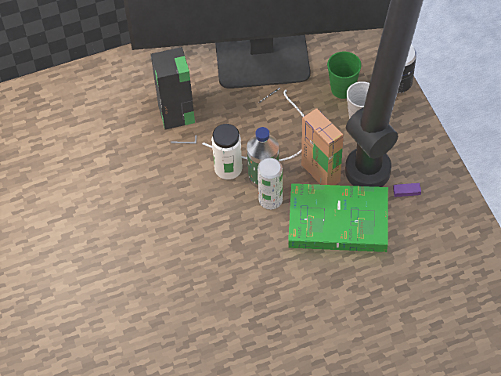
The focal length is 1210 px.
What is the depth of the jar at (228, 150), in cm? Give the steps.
True size ≈ 6.0 cm
Edge pixels: (213, 152), (240, 150)
Size in the image = √((240 - 213)² + (152 - 150)²) = 27 px
Distance = focal length · true size / size in the image = 1210 · 6.0 / 27 = 268.9 cm
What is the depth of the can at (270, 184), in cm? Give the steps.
True size ≈ 5.1 cm
Edge pixels: (258, 184), (282, 184)
Size in the image = 282 - 258 = 24 px
Distance = focal length · true size / size in the image = 1210 · 5.1 / 24 = 257.1 cm
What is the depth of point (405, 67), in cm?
277.1
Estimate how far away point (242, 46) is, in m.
2.931
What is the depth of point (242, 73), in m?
2.886
